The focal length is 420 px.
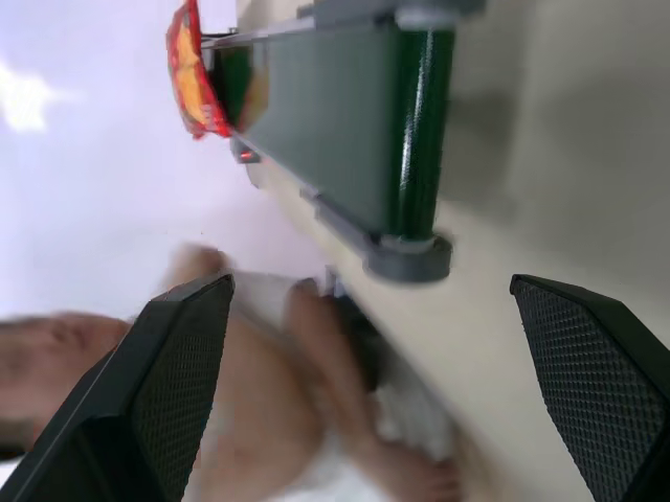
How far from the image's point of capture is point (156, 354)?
0.064 meters

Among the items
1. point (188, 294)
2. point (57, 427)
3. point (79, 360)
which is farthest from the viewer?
point (79, 360)

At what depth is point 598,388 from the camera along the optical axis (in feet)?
0.232

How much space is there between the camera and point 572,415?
0.079 meters

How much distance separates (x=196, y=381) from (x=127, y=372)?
18mm

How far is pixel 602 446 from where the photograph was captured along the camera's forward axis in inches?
2.75

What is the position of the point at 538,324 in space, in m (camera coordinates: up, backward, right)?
(-0.016, -0.092, 0.046)

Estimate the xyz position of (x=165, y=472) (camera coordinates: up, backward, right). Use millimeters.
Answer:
(-34, -64, -27)

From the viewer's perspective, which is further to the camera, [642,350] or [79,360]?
[79,360]

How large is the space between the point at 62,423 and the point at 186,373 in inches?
0.79

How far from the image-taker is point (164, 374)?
6.5 cm

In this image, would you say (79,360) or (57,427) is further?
(79,360)

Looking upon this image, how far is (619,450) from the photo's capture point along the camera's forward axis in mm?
66

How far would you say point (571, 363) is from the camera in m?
0.079

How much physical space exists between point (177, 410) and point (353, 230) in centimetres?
11.8

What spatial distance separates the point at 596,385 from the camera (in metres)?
0.071

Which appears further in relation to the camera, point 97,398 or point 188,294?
point 188,294

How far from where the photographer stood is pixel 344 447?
563mm

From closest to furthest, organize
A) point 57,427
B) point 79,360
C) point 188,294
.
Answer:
point 57,427, point 188,294, point 79,360

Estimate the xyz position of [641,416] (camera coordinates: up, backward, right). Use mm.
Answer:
(-24, -61, 46)

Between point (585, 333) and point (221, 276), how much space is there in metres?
0.077

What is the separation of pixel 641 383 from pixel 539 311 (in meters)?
0.032
